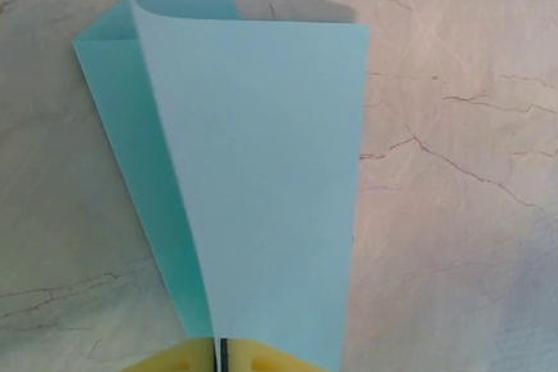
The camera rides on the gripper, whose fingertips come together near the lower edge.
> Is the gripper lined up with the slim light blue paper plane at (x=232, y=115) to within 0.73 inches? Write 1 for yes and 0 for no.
0
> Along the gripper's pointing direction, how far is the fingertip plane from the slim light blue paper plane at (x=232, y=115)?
0.034 metres
